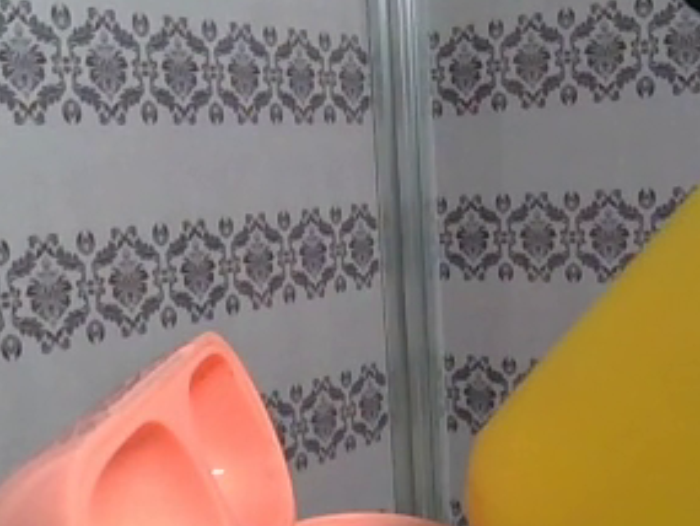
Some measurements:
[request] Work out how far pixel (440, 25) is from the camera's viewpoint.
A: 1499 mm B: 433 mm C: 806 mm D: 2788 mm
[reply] C
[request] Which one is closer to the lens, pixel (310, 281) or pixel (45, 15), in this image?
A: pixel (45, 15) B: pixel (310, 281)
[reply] A
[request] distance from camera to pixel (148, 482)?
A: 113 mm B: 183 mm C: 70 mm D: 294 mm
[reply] C
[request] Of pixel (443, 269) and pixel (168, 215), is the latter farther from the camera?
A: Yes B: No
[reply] B
